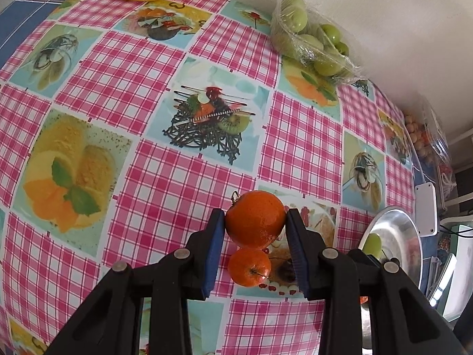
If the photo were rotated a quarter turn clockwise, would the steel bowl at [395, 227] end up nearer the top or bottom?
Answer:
bottom
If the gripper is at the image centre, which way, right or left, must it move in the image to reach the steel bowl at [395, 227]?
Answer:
right
